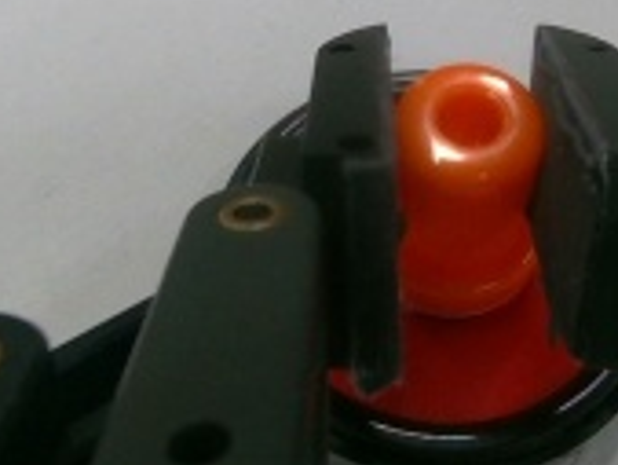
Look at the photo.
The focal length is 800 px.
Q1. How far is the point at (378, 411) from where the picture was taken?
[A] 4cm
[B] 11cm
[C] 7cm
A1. [B]

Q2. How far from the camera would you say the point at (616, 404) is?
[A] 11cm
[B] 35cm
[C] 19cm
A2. [A]

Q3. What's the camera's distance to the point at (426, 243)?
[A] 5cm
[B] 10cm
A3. [B]

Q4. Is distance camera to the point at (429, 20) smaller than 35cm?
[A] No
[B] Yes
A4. [B]

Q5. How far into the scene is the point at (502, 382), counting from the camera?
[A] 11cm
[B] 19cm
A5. [A]

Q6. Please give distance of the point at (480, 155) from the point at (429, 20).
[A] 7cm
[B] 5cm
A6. [A]

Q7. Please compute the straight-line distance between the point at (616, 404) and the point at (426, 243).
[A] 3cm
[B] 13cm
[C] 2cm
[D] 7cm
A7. [A]

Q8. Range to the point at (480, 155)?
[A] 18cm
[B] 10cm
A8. [B]

